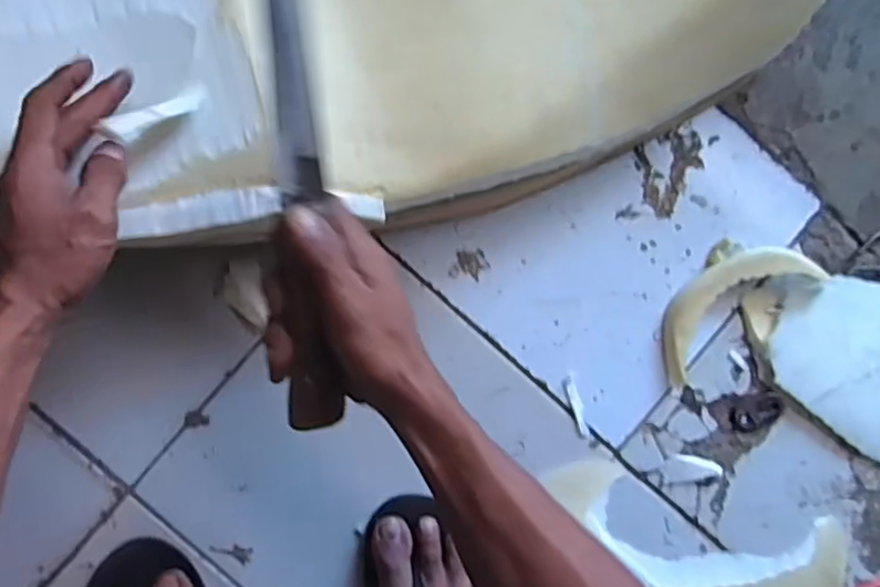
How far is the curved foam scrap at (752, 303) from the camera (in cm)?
60.1
